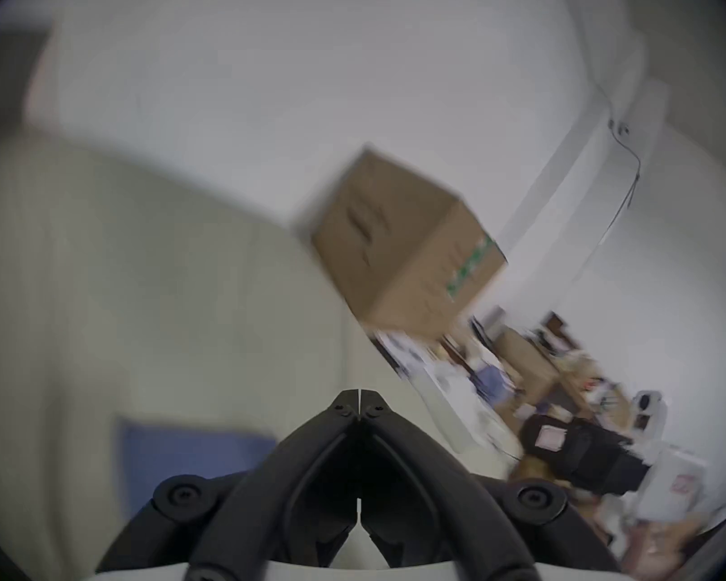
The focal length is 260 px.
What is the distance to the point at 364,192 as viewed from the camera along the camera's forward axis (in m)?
0.991

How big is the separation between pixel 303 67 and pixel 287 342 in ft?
3.197

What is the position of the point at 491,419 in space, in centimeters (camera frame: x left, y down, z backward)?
(-41.4, 41.8, -69.3)

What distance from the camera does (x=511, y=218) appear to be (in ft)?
6.201

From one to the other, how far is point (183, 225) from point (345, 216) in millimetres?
638

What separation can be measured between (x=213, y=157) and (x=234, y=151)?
0.281 feet

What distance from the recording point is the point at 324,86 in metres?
0.793

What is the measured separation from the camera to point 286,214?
1.105 metres

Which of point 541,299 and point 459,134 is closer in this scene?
point 459,134

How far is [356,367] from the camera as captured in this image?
624mm

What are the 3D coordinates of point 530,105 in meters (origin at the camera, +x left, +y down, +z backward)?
(-1.157, -1.264, -1.199)

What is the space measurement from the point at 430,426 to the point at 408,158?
46.77 inches

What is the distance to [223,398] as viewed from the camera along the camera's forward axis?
334 mm

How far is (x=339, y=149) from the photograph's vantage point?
1.016m

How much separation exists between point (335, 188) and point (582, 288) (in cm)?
286.1

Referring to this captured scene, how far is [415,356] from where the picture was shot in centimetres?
83.4

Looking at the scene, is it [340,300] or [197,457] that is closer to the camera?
[197,457]

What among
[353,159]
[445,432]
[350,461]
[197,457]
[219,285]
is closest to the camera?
[350,461]

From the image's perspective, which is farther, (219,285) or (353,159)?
(353,159)

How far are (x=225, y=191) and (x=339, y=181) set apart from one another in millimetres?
516

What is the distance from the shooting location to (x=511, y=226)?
6.343 ft

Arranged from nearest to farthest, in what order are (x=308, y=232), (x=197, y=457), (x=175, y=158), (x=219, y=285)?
(x=197, y=457) < (x=219, y=285) < (x=175, y=158) < (x=308, y=232)

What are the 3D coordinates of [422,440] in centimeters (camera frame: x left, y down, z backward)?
(-1.7, 4.3, -6.5)
